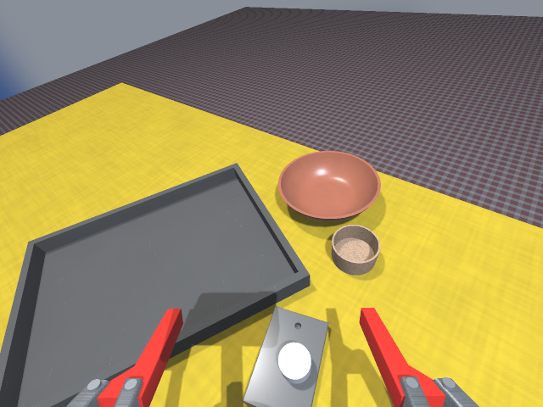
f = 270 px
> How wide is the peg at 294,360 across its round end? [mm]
23
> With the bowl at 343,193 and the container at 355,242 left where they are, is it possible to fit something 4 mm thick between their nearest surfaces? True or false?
True
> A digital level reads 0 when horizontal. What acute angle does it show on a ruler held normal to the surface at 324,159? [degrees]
31
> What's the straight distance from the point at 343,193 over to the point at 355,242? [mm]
68
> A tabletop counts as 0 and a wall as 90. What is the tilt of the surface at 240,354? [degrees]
0
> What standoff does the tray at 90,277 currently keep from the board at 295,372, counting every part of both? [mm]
5
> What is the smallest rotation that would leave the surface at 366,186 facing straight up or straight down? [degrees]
50
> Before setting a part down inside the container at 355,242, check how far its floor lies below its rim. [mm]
19
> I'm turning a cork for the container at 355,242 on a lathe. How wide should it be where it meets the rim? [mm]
39
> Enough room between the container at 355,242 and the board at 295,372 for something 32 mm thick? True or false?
True
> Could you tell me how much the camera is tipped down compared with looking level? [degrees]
46
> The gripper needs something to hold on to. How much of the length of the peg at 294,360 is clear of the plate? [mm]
15
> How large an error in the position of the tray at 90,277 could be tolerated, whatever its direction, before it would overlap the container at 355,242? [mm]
31
